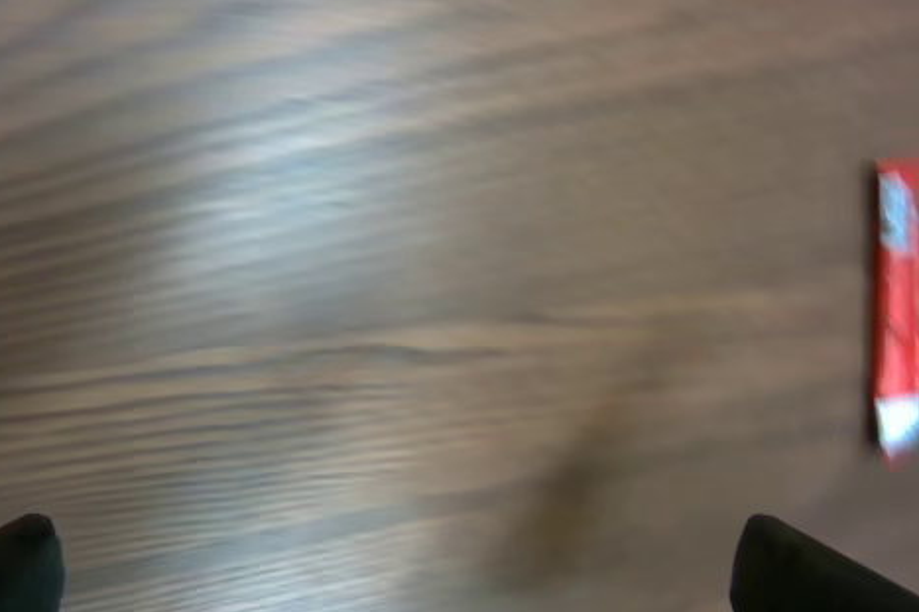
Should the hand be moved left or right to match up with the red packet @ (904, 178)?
Right.

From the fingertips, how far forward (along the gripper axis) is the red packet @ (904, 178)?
25.1 cm.

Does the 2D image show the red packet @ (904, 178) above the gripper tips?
Yes.

